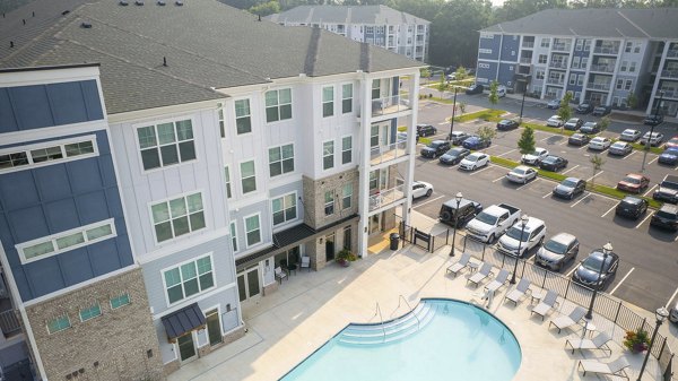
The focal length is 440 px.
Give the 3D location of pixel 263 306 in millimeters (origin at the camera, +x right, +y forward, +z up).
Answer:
(-3728, 21625, -5774)

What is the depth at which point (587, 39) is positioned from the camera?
61781mm

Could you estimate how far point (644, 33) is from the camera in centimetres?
5778

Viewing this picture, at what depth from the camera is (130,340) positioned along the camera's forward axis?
15.8m

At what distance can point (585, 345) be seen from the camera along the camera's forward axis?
1850cm

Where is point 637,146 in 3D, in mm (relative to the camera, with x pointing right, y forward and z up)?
(32571, 47500, 4802)

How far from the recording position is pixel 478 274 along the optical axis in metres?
23.8

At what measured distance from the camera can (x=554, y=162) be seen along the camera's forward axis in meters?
40.1

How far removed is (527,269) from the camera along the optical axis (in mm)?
24719

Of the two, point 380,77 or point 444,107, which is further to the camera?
point 444,107

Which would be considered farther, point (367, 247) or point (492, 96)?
point (492, 96)

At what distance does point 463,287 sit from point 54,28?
22662mm

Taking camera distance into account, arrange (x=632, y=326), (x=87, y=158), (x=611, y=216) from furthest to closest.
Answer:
1. (x=611, y=216)
2. (x=632, y=326)
3. (x=87, y=158)

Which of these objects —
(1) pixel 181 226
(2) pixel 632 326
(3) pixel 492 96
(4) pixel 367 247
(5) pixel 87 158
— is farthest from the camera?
(3) pixel 492 96

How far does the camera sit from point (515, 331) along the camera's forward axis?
20125 millimetres

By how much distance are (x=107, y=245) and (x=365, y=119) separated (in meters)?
14.0

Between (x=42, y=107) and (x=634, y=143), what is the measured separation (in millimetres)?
54991

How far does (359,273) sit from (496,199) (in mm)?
15598

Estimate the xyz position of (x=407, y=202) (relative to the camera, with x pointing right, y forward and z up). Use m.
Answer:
(4.36, 27.80, -0.79)

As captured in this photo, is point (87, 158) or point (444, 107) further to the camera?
point (444, 107)

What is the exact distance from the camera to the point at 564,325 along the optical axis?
1986cm

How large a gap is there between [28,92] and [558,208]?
33.2 metres

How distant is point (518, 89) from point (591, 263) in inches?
2194
